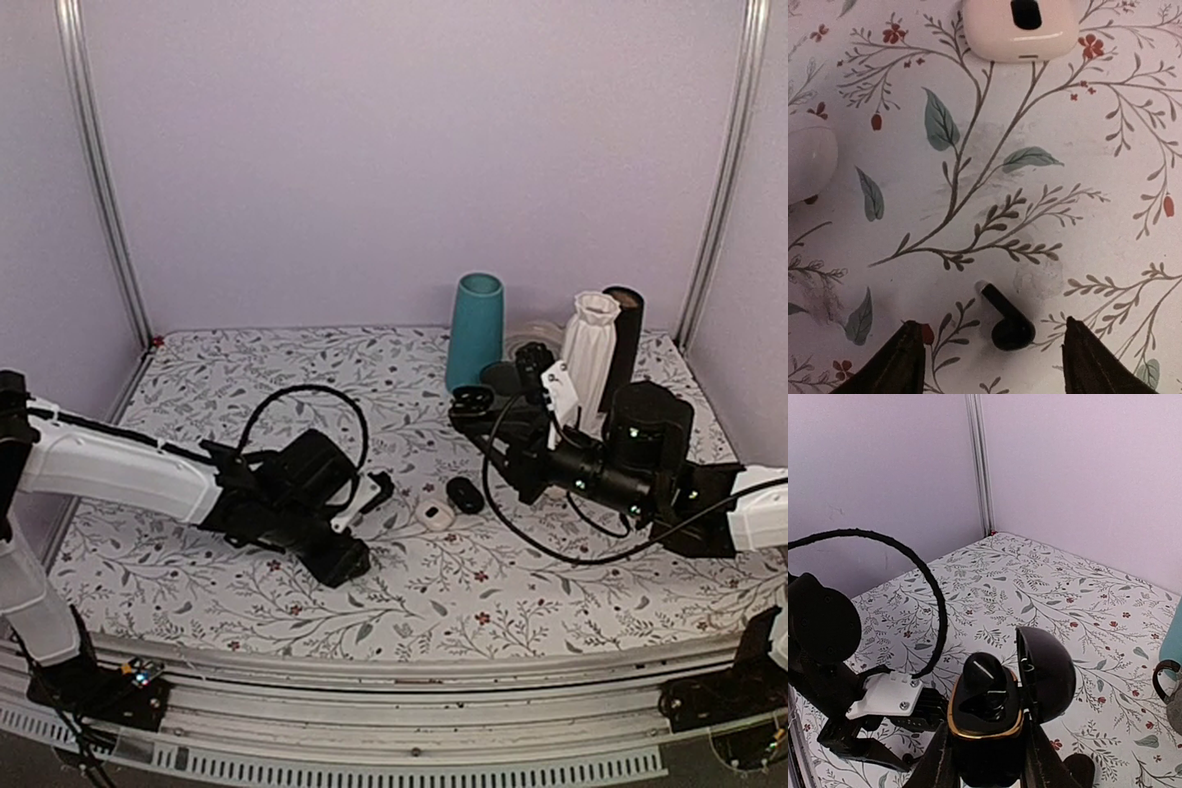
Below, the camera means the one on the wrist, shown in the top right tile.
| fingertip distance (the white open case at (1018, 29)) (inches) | 5 |
